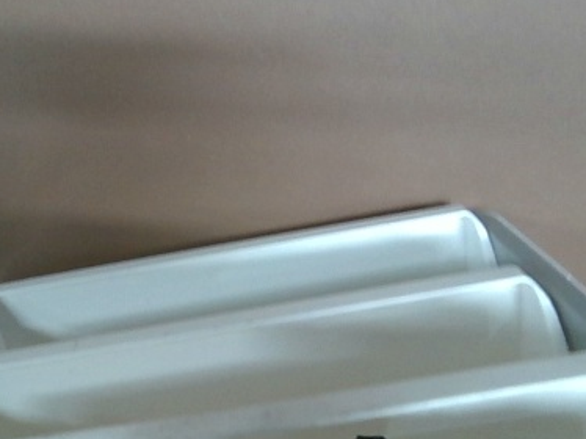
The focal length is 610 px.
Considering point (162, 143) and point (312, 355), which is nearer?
point (312, 355)

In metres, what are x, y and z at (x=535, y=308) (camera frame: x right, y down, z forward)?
(0.088, 0.033, 0.235)

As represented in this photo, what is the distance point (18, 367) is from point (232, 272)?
0.362 ft

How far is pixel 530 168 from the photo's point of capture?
0.319 metres

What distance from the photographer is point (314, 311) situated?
9.45 inches

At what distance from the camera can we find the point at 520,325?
0.790 feet

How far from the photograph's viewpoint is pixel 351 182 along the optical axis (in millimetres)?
311

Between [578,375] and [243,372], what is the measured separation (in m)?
0.119

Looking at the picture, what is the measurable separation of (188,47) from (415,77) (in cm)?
10.7

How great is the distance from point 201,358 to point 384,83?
6.04 inches

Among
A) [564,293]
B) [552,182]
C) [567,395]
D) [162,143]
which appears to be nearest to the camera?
[567,395]

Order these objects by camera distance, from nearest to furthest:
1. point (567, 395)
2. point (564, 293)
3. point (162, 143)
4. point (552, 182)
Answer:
1. point (567, 395)
2. point (564, 293)
3. point (162, 143)
4. point (552, 182)

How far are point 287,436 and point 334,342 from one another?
72 mm

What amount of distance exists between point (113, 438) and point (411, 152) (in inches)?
7.83

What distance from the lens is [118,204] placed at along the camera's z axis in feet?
0.990

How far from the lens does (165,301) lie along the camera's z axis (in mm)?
302

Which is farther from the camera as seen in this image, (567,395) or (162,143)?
(162,143)

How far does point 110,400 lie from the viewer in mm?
240

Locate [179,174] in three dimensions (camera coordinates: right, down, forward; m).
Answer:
(-0.057, -0.022, 0.300)

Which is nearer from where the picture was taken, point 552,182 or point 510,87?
point 510,87

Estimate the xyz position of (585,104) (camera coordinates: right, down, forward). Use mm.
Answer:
(139, -55, 309)

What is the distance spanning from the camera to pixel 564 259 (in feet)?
1.123

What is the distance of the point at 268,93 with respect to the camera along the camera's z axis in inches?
11.40
